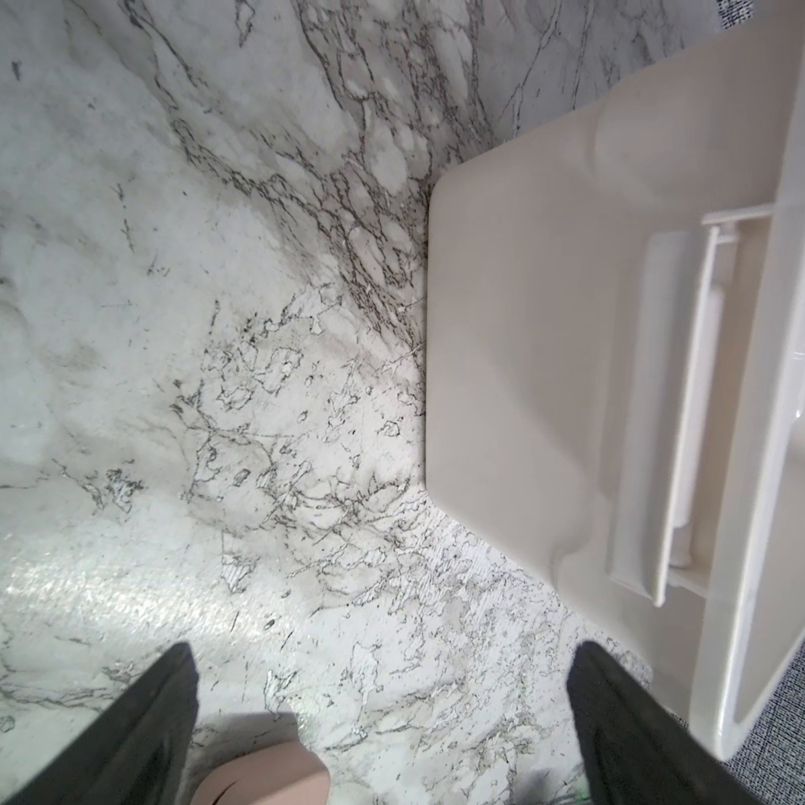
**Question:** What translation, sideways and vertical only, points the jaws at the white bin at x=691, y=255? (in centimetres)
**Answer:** Right: 7.4cm, up: 7.2cm

